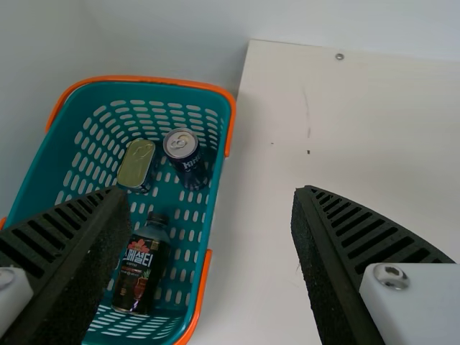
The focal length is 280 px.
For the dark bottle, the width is 0.07 m.
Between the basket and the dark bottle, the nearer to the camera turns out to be the basket.
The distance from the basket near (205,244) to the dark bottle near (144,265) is 0.18 m.
